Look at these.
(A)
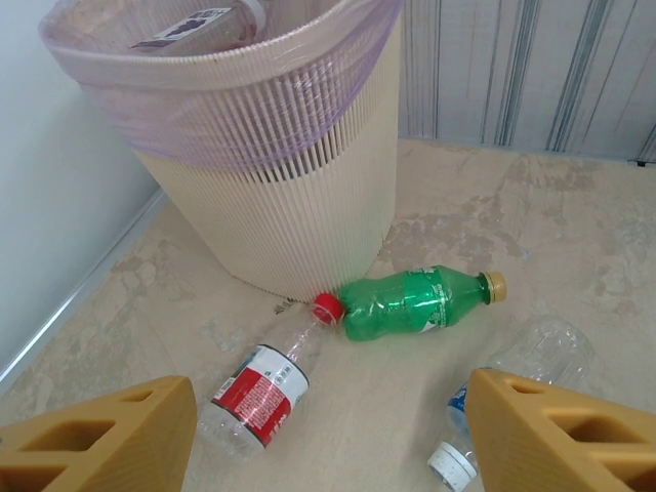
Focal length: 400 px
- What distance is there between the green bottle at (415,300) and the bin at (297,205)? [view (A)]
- 14.7 cm
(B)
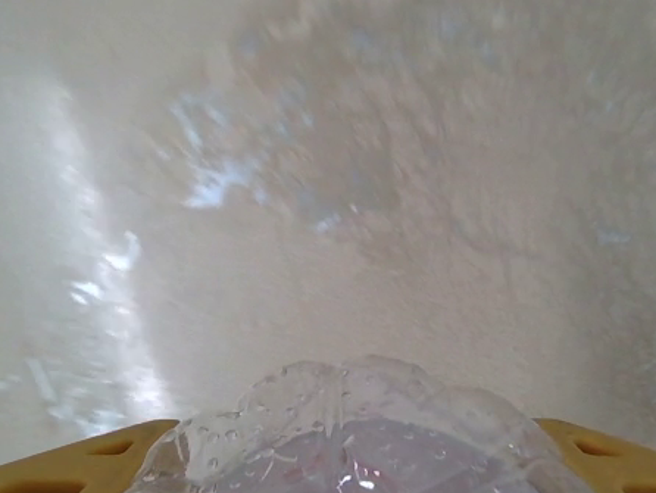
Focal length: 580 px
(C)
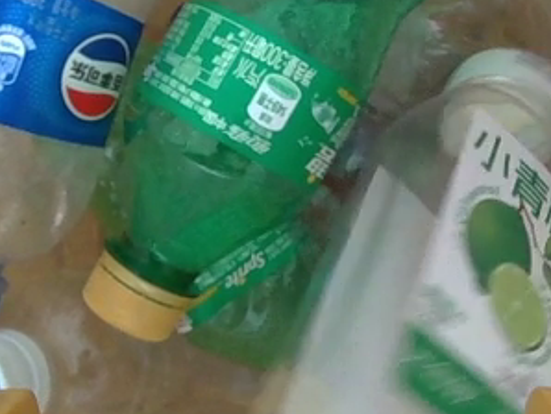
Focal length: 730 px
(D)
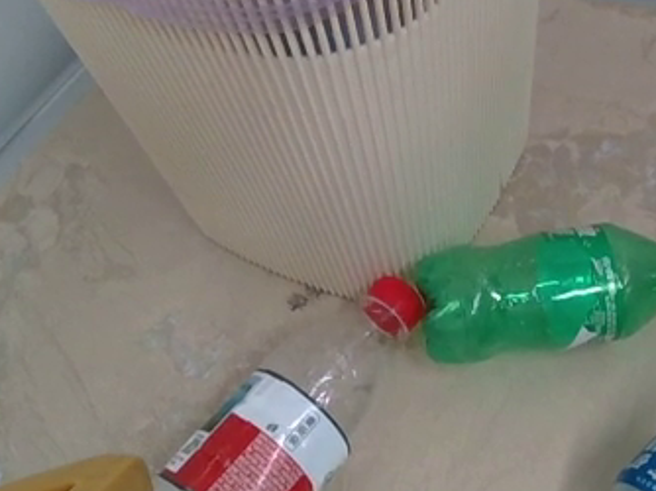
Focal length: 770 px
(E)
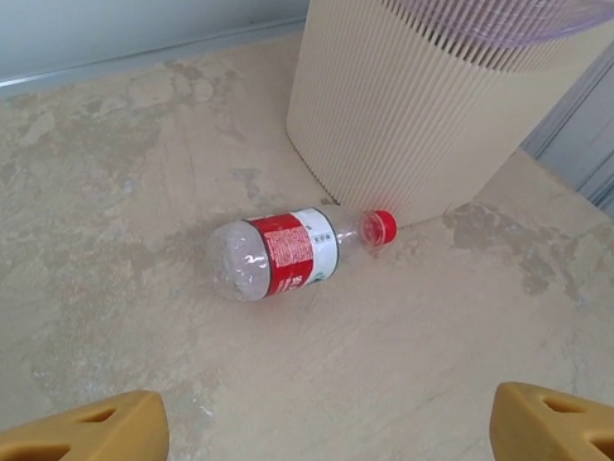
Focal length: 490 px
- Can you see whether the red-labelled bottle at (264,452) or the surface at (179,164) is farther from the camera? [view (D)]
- the surface at (179,164)
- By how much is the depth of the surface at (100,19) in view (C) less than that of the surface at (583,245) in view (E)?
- 35.8 cm
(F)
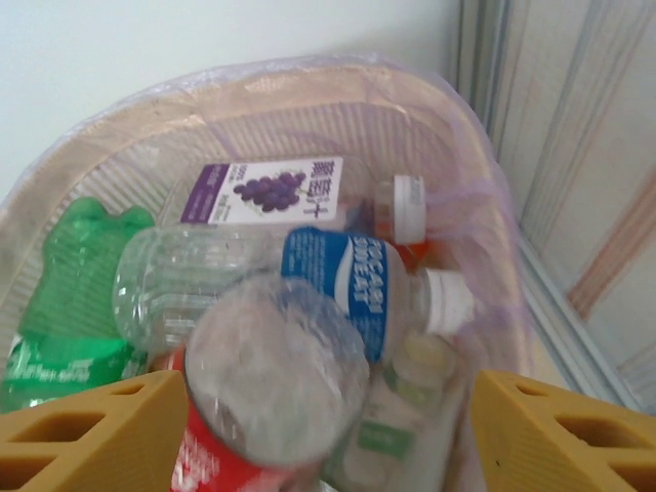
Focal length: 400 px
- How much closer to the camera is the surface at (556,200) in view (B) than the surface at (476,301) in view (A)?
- 19.0 cm
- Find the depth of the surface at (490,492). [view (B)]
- 7.4 cm
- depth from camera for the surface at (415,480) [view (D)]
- 38.8 cm
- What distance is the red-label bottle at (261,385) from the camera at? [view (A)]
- 33.7 cm
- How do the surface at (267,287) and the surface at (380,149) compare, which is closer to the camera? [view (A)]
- the surface at (380,149)
